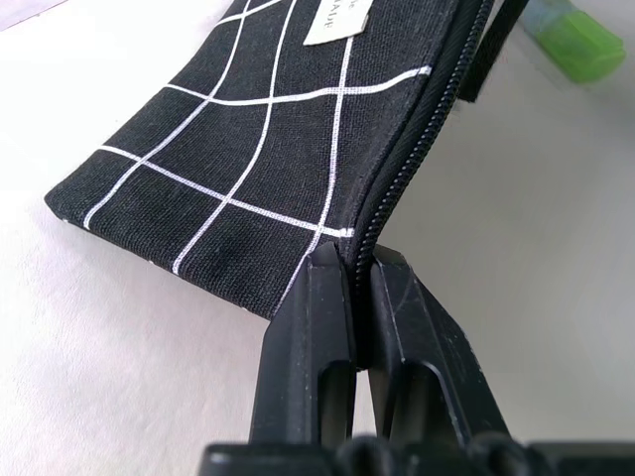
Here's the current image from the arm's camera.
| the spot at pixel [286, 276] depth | 4 in |
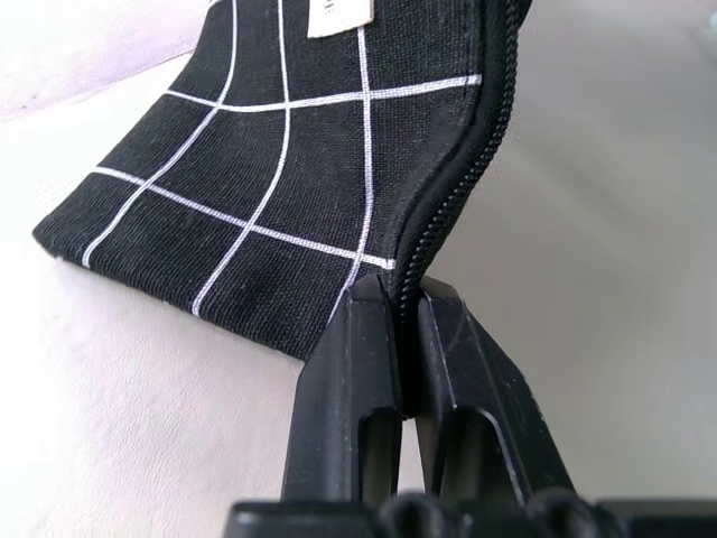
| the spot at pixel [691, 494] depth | 4 in |
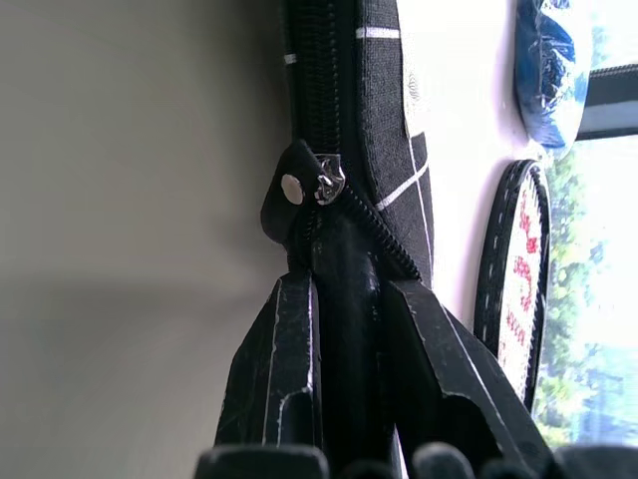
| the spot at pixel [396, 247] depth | 4 in |
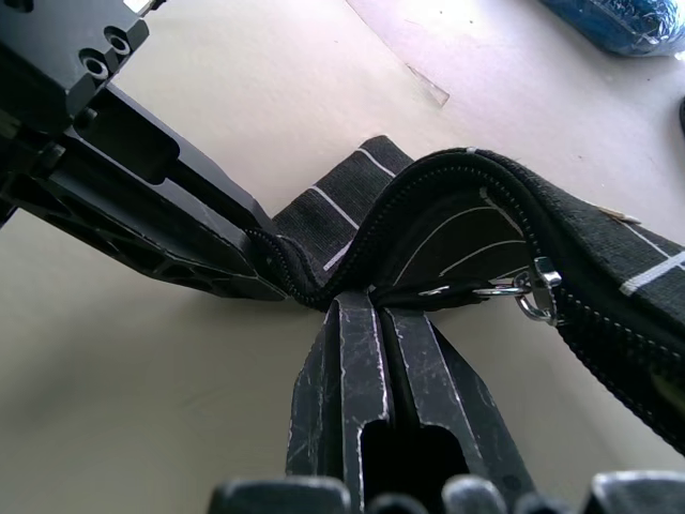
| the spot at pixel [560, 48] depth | 13 in |
